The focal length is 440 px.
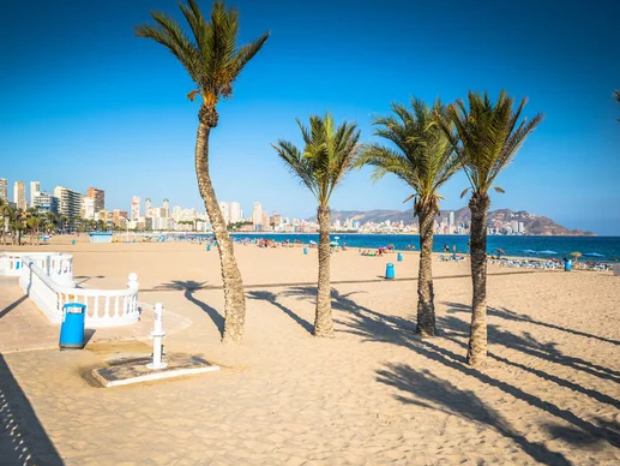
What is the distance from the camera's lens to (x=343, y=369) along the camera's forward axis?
850cm

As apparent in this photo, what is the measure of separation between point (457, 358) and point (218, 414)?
5846 mm

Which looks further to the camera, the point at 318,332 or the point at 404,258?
the point at 404,258

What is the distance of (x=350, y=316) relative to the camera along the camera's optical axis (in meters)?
14.6

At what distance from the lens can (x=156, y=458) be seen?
4543 millimetres

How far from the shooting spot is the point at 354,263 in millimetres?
38853

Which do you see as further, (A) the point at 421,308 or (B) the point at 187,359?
(A) the point at 421,308

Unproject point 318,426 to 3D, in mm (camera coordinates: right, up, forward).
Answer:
(106, -2516, 5713)

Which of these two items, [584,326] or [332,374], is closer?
[332,374]

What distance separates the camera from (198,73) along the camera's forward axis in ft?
32.1

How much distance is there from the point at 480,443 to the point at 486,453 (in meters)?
0.26

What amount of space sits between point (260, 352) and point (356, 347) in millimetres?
2310

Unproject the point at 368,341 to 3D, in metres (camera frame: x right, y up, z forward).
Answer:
(1.46, -2.70, 10.98)

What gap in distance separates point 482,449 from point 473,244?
458 centimetres

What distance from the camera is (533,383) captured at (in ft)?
26.3

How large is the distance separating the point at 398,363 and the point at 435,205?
16.2 ft

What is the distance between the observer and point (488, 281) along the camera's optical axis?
85.9ft

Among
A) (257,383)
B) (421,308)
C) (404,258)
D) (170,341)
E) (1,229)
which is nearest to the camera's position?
(257,383)

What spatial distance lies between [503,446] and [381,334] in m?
6.56

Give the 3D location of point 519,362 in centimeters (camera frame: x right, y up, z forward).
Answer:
(446, -274, 950)

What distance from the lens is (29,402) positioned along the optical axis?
5671 mm

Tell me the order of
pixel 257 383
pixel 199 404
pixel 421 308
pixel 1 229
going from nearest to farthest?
pixel 199 404, pixel 257 383, pixel 421 308, pixel 1 229

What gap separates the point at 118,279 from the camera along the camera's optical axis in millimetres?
22533
